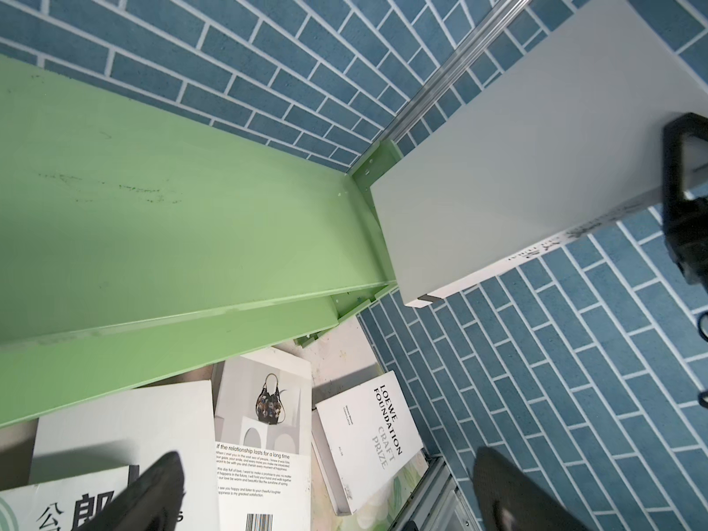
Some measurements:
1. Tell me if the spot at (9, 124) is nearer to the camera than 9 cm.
no
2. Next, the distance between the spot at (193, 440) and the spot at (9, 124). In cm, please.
About 32.2 cm, straight-line.
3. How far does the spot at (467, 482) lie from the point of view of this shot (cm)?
74.4 cm from the camera.
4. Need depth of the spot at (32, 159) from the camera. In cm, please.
17.4 cm or so.
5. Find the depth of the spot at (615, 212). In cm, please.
It's roughly 25.4 cm from the lens.
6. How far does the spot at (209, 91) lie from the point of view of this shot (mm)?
Approximately 472 mm.
